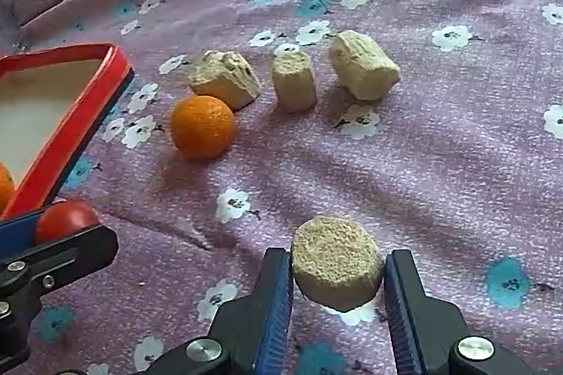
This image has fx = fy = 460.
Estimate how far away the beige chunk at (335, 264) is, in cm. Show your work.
True size ≈ 2.5 cm
Endpoints: (327, 308), (345, 218)
Apparent size = √((345 − 327)² + (308 − 218)²) = 92 px
Depth = focal length × true size / apparent size = 460 × 2.5 / 92 = 12.5 cm
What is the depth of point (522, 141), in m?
0.203
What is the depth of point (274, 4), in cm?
33.6
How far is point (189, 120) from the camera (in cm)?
23.0
